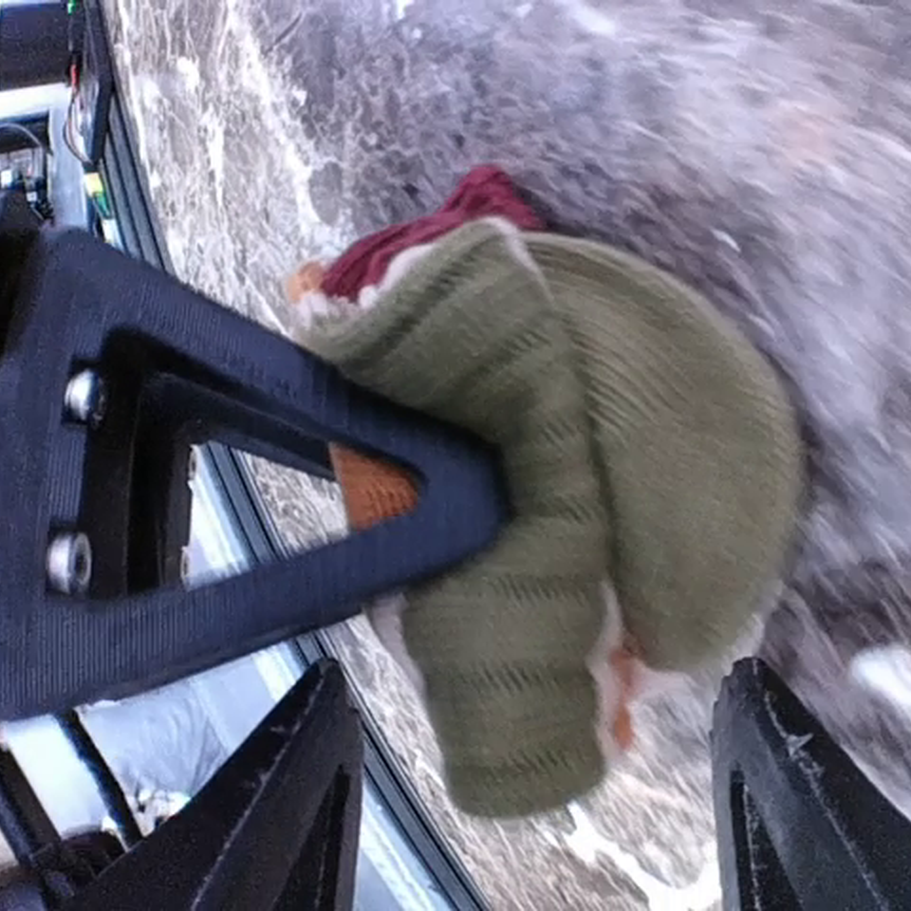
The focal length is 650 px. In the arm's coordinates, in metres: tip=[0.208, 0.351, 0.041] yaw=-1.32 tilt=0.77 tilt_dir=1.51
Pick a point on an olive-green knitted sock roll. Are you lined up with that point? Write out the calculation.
Olive-green knitted sock roll: pixel (593, 475)
Going straight down, the gripper lands at: (544, 688)
Gap right in the image: about -0.007 m, after correcting for the viewing angle (in raw pixels, the point is right of the landing spot)
Gap up in the image: about 0.022 m
Image right, in the arm's axes = (cos(yaw), sin(yaw)) = (cos(-1.32), sin(-1.32)) = (0.248, -0.969)
Image up, in the arm's axes = (-sin(yaw), cos(yaw)) = (0.969, 0.248)
Move = gap right * image right + gap up * image up = -0.007 * (0.248, -0.969) + 0.022 * (0.969, 0.248) = (0.020, 0.012) m
Goal = tip + move = (0.208, 0.351) + (0.020, 0.012) = (0.228, 0.363) m
Distance to move = sqrt(0.020^2 + 0.012^2) = 0.023 m
Lined up (within 0.02 m)? 0.023 >= 0.02, so no
